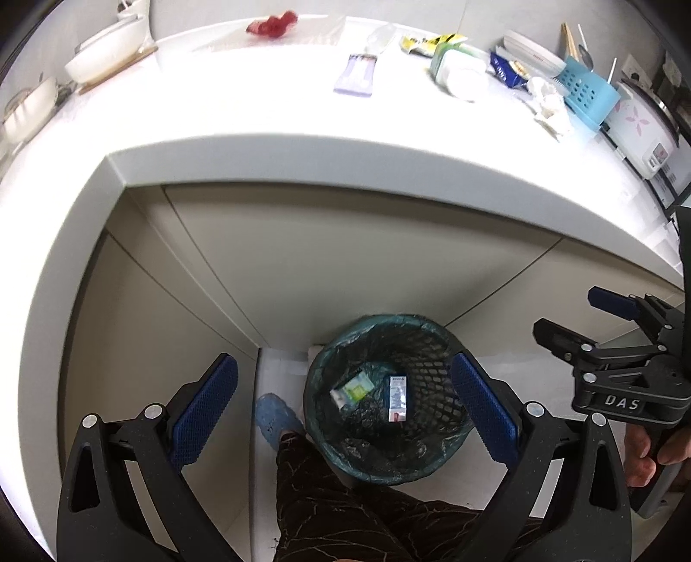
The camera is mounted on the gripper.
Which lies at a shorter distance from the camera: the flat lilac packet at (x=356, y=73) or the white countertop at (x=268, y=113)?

the white countertop

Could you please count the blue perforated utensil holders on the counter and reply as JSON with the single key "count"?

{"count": 1}

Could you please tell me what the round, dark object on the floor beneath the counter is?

It is a bin with a dark plastic liner.

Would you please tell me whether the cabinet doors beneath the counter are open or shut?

The cabinet doors are shut.

